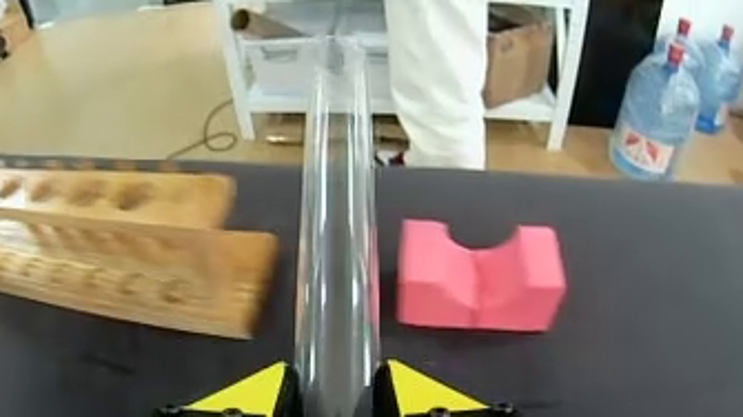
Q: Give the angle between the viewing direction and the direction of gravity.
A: 48°
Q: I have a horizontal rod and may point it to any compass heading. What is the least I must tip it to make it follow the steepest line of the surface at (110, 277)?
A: 10°
